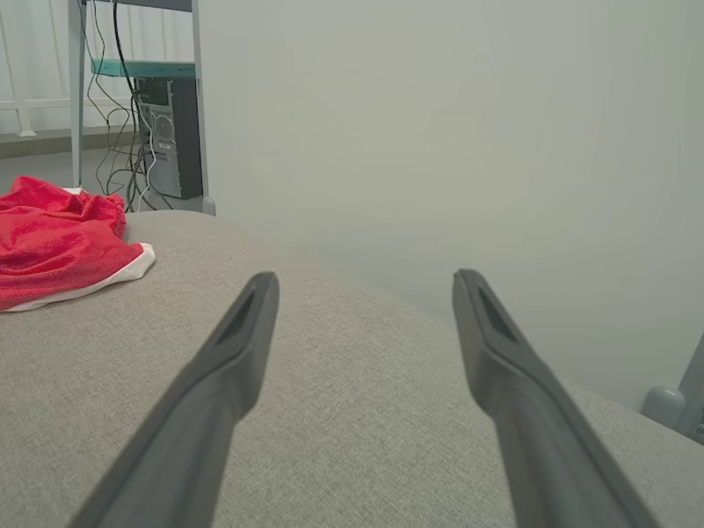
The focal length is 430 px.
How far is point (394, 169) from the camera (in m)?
0.652
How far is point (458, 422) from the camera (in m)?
0.237
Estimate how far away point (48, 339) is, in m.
0.278
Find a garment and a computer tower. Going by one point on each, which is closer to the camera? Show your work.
Garment: at (30, 249), depth ≈ 31.7 cm
Computer tower: at (167, 95), depth ≈ 145.5 cm
Comparison: 31.7 < 145.5
Answer: garment
